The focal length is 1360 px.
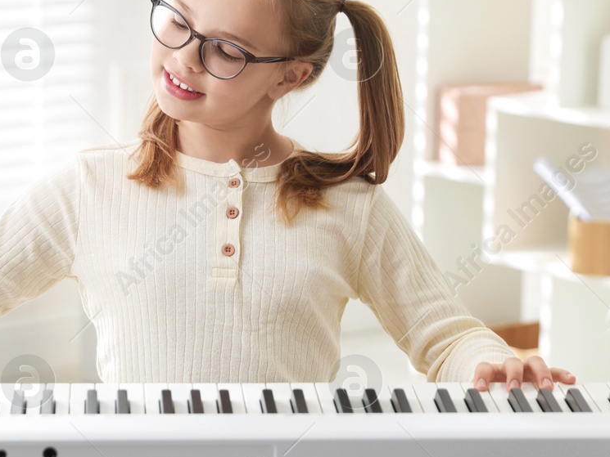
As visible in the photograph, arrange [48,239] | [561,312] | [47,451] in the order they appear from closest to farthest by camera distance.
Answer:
[47,451] < [48,239] < [561,312]

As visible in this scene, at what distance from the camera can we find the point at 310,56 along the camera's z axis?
4.90 feet

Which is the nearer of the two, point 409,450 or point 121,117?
point 409,450

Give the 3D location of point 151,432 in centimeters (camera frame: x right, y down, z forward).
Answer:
(-12, 16, 104)

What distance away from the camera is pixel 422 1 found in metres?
3.41

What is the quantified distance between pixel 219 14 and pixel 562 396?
53 centimetres

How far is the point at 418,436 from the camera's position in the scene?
3.51 ft

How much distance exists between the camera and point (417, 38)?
3.86 m

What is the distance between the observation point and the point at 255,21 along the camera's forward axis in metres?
1.43

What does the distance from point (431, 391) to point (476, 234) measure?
2528mm

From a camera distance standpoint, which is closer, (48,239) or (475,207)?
(48,239)

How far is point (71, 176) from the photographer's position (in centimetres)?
149

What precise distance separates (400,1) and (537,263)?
1.00 metres

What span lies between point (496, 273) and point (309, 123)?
2.11ft

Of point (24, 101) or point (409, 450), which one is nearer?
point (409, 450)

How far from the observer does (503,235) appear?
338 cm

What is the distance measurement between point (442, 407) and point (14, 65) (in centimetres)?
248

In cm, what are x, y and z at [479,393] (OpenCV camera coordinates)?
(15, 14, 118)

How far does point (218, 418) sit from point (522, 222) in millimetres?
2393

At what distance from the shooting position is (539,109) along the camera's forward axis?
10.6 feet

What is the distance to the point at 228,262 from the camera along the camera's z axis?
1439mm

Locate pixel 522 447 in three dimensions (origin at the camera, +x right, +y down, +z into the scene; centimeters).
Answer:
(17, 17, 108)

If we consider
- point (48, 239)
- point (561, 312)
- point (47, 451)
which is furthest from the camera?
point (561, 312)
